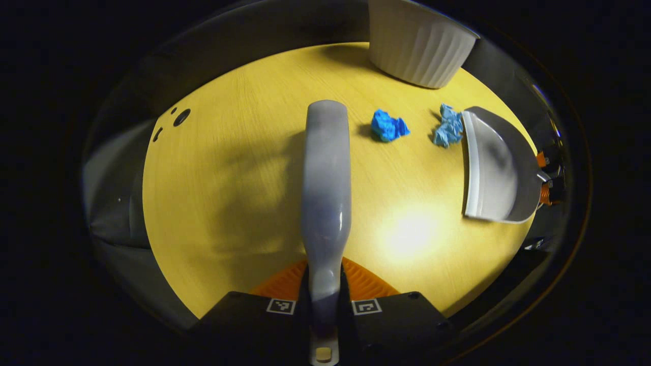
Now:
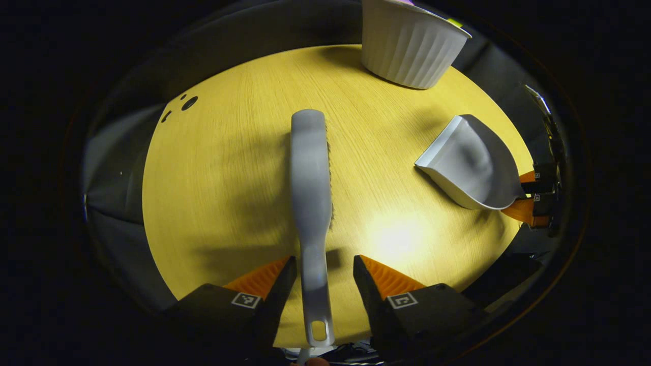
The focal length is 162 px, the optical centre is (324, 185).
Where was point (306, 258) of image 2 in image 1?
moved
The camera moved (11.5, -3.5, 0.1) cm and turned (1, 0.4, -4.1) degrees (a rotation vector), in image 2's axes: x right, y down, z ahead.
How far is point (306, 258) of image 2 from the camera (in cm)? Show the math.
Same point in image 1: it moved, so can't triangulate
Depth by eye ≈ 10.6 cm
